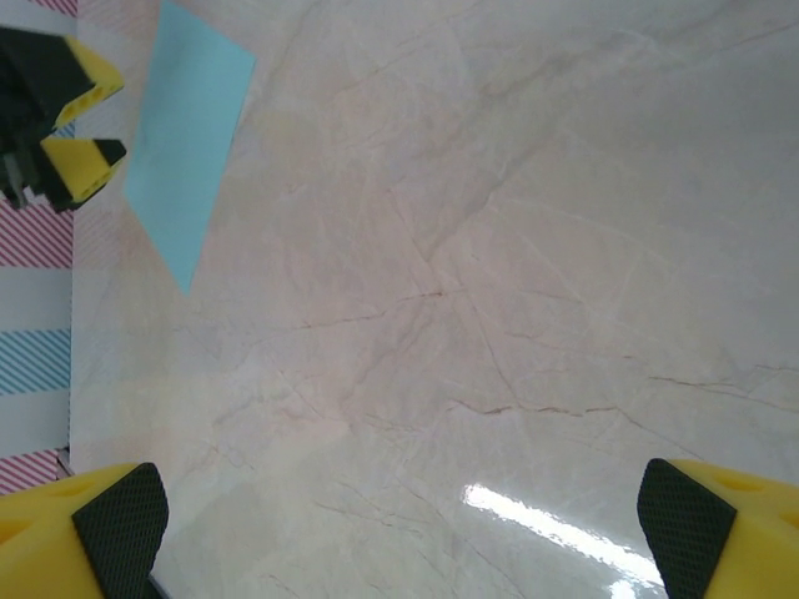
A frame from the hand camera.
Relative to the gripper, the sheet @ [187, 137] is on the left.
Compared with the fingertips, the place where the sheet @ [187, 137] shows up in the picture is higher.
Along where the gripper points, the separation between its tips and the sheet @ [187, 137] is 13 in.
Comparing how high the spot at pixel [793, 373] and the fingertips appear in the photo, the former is higher.
